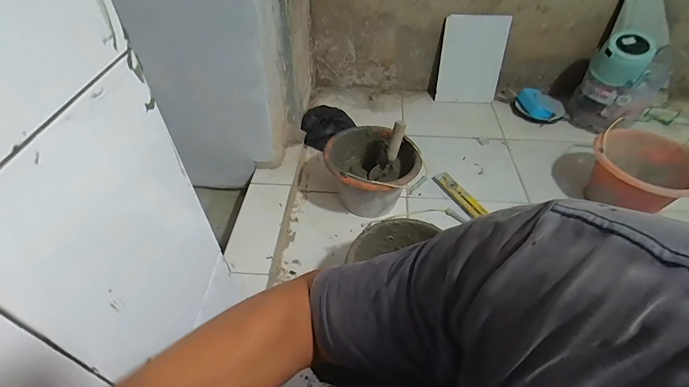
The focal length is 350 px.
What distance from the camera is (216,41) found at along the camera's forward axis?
38.30 inches

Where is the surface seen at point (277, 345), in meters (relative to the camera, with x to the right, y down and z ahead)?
(-0.056, 0.127, 0.290)

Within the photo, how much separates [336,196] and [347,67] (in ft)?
2.347

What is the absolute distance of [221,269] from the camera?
23.83 inches

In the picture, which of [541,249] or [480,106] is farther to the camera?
[480,106]

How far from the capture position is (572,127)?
1524 millimetres

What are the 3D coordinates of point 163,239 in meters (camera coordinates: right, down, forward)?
(-0.237, 0.061, 0.457)

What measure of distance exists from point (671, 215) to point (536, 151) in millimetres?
475

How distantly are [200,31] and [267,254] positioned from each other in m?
0.648

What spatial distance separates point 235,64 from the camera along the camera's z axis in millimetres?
1019

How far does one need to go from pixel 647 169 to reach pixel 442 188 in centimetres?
73.5

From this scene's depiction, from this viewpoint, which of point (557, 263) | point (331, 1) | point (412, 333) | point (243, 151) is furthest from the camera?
point (331, 1)

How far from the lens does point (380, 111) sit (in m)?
1.529

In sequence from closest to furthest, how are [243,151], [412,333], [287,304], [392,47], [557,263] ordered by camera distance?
1. [557,263]
2. [412,333]
3. [287,304]
4. [243,151]
5. [392,47]

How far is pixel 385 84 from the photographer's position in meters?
1.621

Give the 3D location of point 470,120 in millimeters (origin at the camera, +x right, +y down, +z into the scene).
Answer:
(542, -314, 1497)

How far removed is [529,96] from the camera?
4.996 ft

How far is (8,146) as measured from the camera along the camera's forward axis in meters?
0.231

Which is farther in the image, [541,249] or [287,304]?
[287,304]

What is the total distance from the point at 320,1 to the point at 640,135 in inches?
50.10

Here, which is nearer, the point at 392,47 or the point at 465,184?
the point at 465,184

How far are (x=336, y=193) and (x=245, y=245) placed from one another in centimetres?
34.6

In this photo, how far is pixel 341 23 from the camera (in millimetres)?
1443
